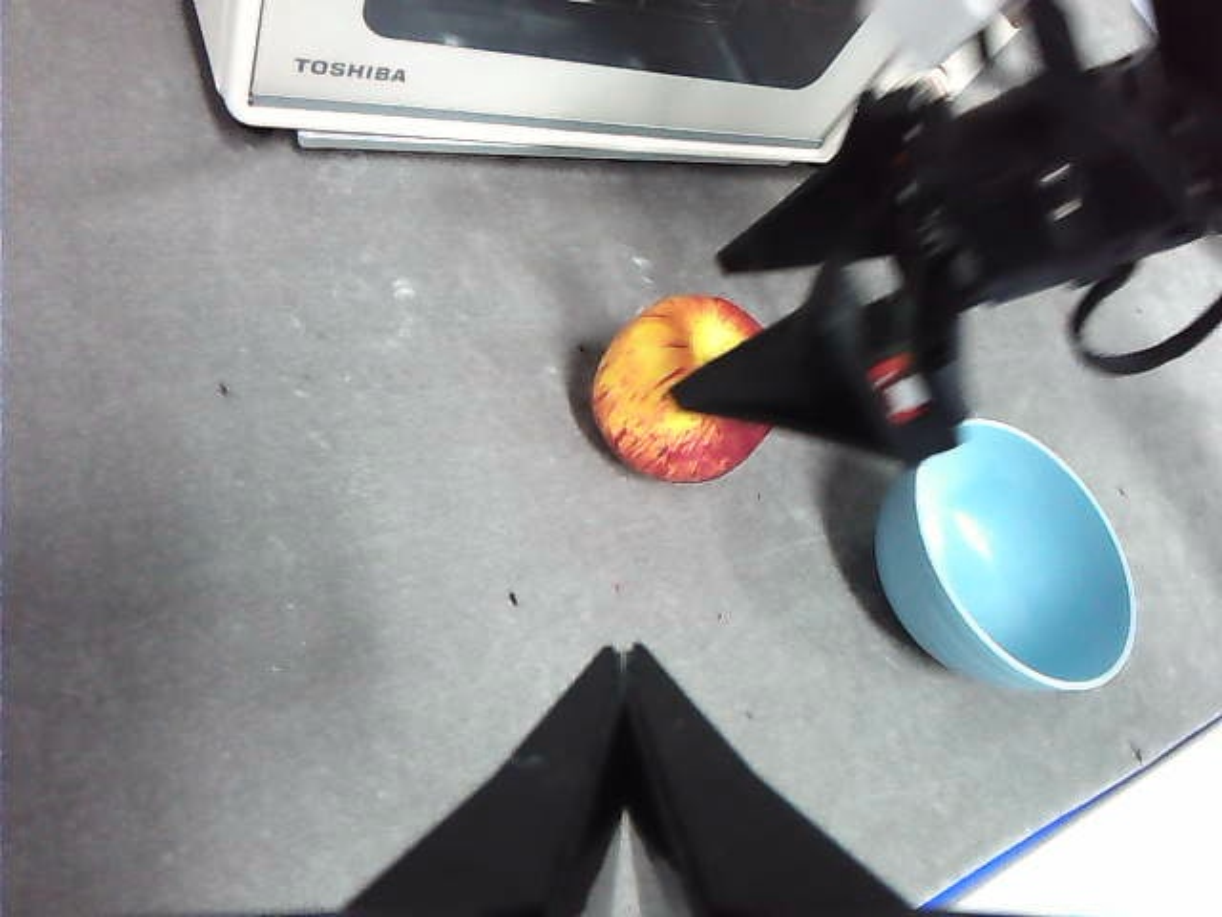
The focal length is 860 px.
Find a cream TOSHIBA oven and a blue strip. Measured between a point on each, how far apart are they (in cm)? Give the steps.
Cream TOSHIBA oven: at (556, 79), depth ~ 36.9 cm
Blue strip: at (1018, 847), depth ~ 37.2 cm
Gap across the image ~ 38.1 cm
Depth gap = 37.2 - 36.9 = 0.3 cm
Total distance = sqrt(gap across the image**2 + depth gap**2) = sqrt(38.1**2 + 0.3**2) = 38.1 cm
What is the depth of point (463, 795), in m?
0.282
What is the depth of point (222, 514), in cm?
28.8
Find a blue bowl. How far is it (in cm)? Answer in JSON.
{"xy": [1007, 554], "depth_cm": 43.0}
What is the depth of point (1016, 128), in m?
0.270
